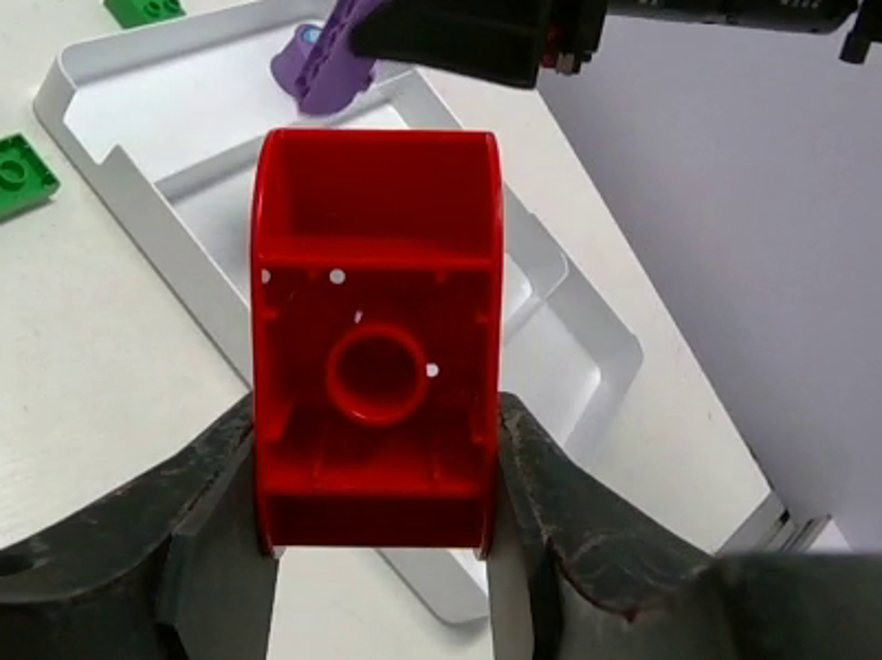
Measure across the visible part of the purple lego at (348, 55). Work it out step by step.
Physical size ≈ 3.0 cm
Endpoints: (322, 30), (372, 78)
Size in pixels = √((372 − 322)² + (78 − 30)²) = 69 px
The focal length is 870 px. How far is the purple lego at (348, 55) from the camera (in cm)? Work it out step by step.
Depth = focal length × physical size / size in pixels = 870 × 3.0 / 69 = 37.8 cm
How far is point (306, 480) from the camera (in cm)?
12.0
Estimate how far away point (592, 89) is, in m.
0.833
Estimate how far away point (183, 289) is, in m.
0.436
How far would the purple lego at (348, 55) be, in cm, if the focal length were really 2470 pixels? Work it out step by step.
Depth = focal length × physical size / size in pixels = 2470 × 3.0 / 69 = 107.4 cm
